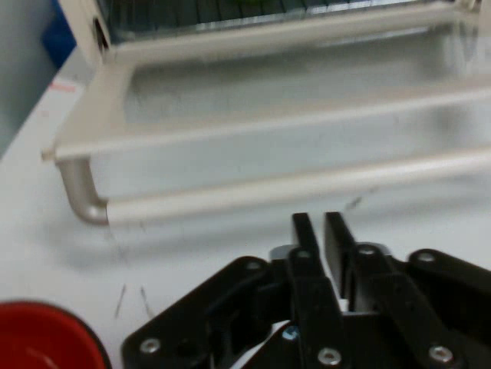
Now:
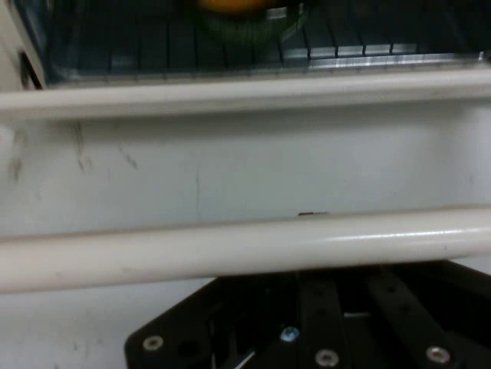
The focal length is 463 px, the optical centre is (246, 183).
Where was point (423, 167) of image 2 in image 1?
[395, 89]
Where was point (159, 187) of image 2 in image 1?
[197, 119]
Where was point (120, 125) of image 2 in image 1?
[161, 79]
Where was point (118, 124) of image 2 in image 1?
[160, 78]
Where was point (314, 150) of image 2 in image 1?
[312, 84]
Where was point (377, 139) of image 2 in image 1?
[359, 72]
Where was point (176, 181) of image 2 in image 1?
[209, 114]
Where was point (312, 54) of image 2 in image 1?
[303, 9]
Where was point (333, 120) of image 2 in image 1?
[324, 61]
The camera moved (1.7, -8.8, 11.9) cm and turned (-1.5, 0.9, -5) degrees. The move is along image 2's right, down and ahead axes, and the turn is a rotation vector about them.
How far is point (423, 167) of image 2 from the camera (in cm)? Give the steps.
In image 1: (395, 89)
Lens distortion: small
Corrected for the turn = (395, 89) rotated by (1.5, -0.9, 5) degrees = (396, 90)
Parallax in y = 90 − 167 = -77 px
Pixels from centre = 90 − 183 = -93 px
Depth = (focal length × move down − pixels from centre × move ahead) ÷ parallax = (463 × (-8.8) − (-93) × 11.9) ÷ (-77) = (-4074.4 − (-1106.7)) ÷ (-77) = -2967.7 ÷ (-77) = 38.5 cm
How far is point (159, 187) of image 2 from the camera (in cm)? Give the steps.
In image 1: (197, 119)
Lens distortion: small
Corrected for the turn = (197, 119) rotated by (1.5, -0.9, 5) degrees = (196, 102)
Parallax in y = 102 − 187 = -85 px
Pixels from centre = 102 − 183 = -81 px
Depth = (focal length × move down − pixels from centre × move ahead) ÷ parallax = (463 × (-8.8) − (-81) × 11.9) ÷ (-85) = (-4074.4 − (-963.9)) ÷ (-85) = -3110.5 ÷ (-85) = 36.6 cm
